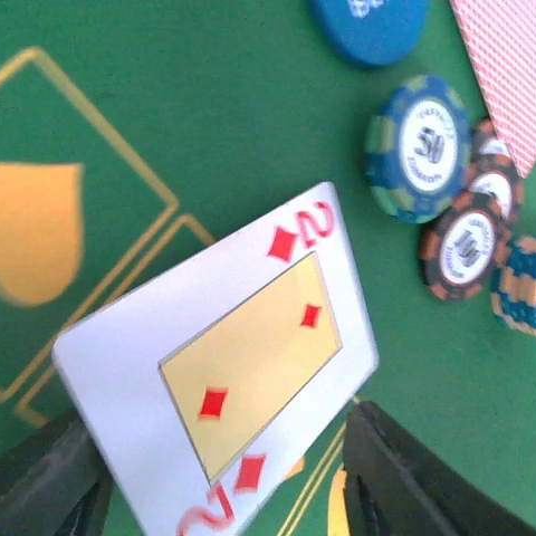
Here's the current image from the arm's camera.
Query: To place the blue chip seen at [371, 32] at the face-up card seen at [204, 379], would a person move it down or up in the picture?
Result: Down.
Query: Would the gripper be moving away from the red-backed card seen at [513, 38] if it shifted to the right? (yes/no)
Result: No.
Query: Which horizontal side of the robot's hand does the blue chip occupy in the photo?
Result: Right.
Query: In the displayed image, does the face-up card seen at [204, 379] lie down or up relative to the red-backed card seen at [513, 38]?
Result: Down.
